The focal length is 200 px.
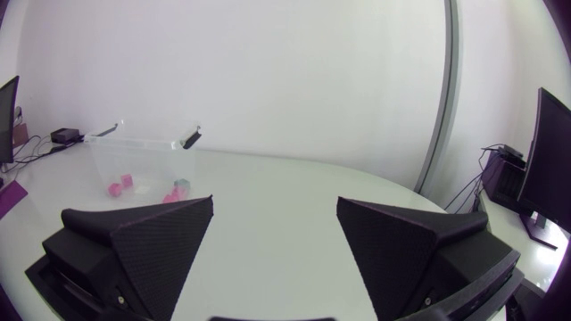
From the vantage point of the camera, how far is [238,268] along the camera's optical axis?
0.995ft

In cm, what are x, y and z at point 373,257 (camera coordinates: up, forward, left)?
(-4.2, 6.6, -3.8)

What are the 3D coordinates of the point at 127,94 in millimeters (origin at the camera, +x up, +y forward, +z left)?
(250, 708, 679)

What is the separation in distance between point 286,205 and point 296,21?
61.2cm

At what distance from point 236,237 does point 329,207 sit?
0.254 metres

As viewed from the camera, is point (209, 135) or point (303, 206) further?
point (209, 135)

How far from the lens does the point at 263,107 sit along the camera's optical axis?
2.406ft

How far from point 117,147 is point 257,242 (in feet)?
1.156

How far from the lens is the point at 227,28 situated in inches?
24.74

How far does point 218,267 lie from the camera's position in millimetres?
299

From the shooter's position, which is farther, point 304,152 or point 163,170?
point 304,152

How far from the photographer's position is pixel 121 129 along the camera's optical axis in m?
0.470

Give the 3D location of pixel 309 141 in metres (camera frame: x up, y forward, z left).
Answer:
(0.034, 0.777, -0.122)

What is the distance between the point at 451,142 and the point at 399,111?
43.7cm

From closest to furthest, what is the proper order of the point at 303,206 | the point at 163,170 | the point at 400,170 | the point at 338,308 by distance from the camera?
the point at 338,308 < the point at 163,170 < the point at 303,206 < the point at 400,170

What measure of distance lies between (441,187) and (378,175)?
504 millimetres

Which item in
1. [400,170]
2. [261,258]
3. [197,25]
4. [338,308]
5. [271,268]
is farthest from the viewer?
[400,170]

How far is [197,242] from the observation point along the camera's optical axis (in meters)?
0.081

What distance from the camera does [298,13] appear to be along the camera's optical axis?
607 mm

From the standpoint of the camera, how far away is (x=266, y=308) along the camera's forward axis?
23.4 centimetres

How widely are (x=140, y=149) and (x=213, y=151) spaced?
0.450m

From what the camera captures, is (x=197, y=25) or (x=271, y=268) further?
(x=197, y=25)

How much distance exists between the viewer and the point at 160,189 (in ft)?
1.263
